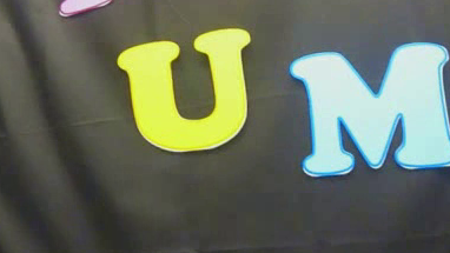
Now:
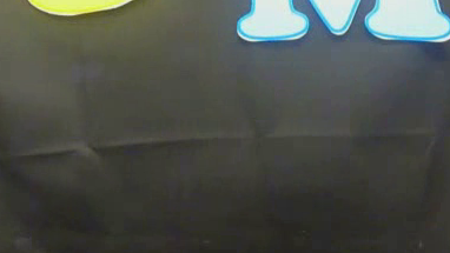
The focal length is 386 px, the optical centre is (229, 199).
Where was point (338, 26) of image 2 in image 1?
[375, 161]
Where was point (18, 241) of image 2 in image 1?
out of view
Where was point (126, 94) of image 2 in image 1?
[225, 213]
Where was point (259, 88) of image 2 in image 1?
[321, 209]
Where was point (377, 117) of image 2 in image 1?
[406, 225]
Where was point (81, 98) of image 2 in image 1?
[192, 215]
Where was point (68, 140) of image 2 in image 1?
[182, 244]
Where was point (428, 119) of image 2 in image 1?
[444, 222]
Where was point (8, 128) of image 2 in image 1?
[133, 234]
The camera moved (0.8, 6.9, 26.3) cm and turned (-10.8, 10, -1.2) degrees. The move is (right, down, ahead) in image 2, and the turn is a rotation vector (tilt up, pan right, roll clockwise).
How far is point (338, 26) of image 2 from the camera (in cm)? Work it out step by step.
Match in image 1: (375, 161)
Lens distortion: too large to triangulate
Depth ≈ 51.7 cm
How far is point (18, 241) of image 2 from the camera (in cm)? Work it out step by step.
Match in image 1: out of view, so can't triangulate
Depth ≈ 70.4 cm
